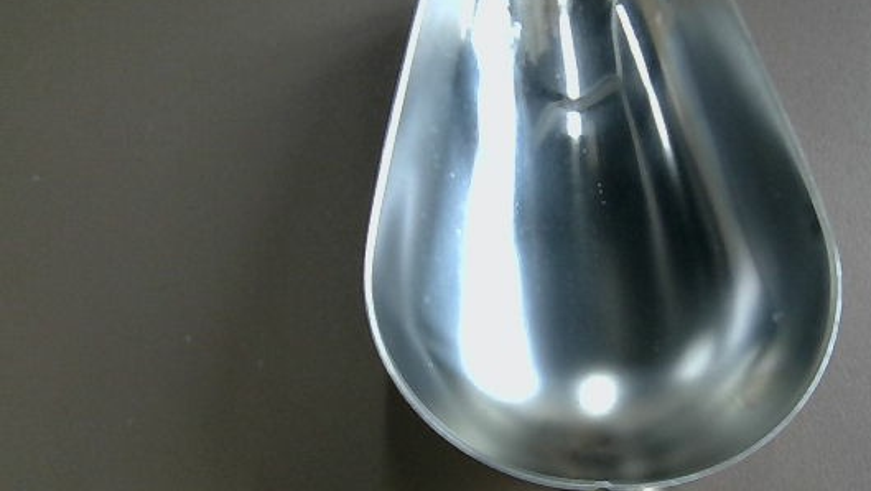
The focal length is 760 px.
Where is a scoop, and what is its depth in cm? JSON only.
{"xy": [605, 275], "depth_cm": 18.2}
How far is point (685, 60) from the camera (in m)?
0.191
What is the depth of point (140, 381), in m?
0.194
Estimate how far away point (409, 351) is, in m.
0.156
